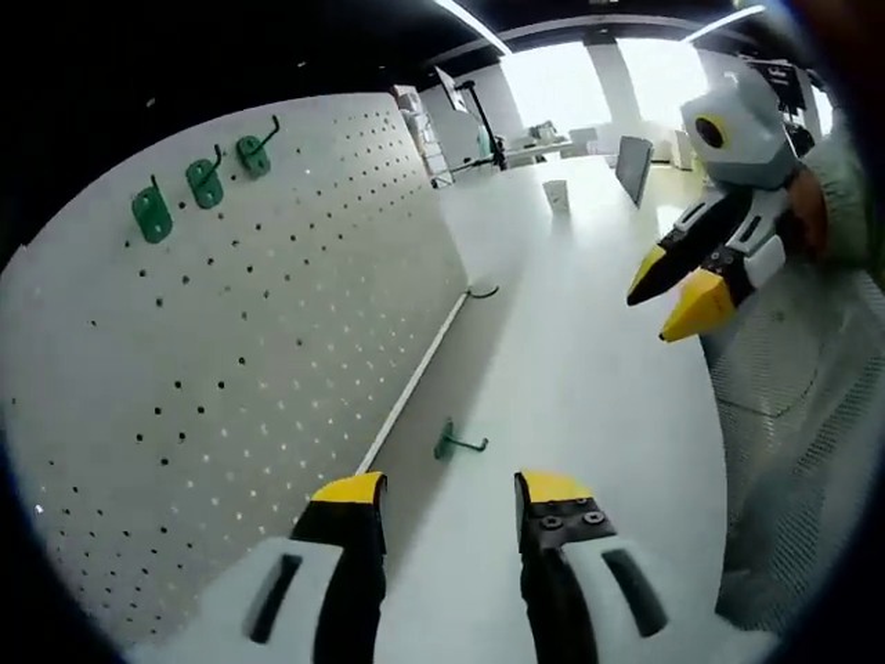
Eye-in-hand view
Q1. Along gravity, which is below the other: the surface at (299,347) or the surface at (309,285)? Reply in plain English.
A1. The surface at (299,347) is lower.

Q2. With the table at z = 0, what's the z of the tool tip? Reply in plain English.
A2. The tips are 135 millimetres up.

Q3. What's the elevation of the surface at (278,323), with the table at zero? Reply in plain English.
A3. It's 180 millimetres up.

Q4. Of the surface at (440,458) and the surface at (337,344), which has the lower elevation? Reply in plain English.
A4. It's the surface at (440,458).

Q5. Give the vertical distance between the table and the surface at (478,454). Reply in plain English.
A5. Its height is 0 millimetres.

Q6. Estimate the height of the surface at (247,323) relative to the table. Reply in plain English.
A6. Its height is 199 millimetres.

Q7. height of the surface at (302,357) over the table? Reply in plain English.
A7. Its height is 142 millimetres.

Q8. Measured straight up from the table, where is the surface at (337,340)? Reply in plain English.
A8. It's 126 millimetres up.

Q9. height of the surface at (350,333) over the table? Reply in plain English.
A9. It's 119 millimetres up.

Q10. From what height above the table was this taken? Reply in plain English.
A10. The camera is at 242 millimetres.

